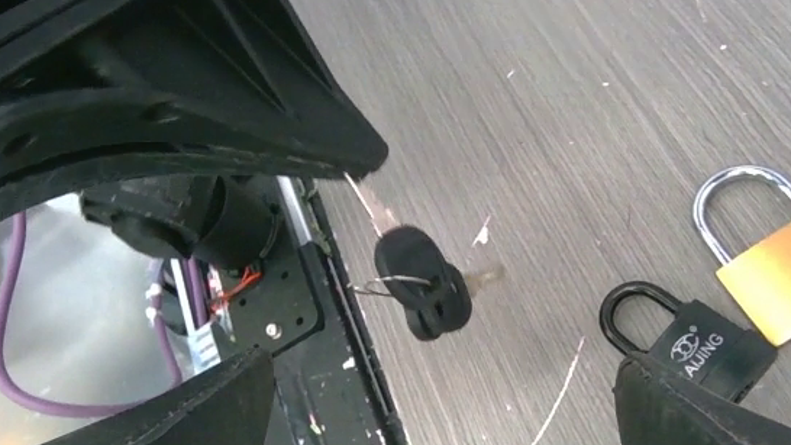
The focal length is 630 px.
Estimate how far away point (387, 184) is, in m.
0.457
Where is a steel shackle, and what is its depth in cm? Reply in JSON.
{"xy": [733, 173], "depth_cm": 35.2}
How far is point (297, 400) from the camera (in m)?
0.432
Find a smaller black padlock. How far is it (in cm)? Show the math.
Location: (717, 352)
Endpoints: (603, 302), (764, 372)
Apparent size = √((764 − 603)² + (372 − 302)²) = 176 px
True size ≈ 9.0 cm
Depth = focal length × true size / apparent size = 630 × 9.0 / 176 = 32.2 cm
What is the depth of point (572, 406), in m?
0.359
